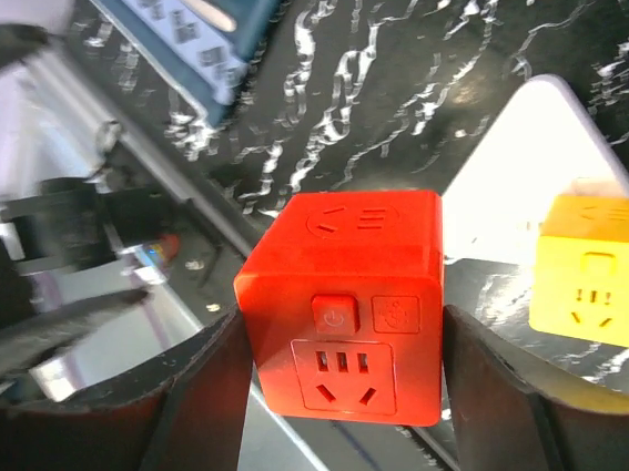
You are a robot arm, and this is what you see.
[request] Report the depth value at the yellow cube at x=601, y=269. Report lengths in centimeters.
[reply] 20.8 cm
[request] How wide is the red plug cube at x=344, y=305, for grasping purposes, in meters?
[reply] 0.059 m
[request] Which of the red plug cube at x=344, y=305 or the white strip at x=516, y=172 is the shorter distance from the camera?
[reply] The red plug cube
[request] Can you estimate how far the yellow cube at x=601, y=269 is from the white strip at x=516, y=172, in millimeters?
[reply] 84 mm
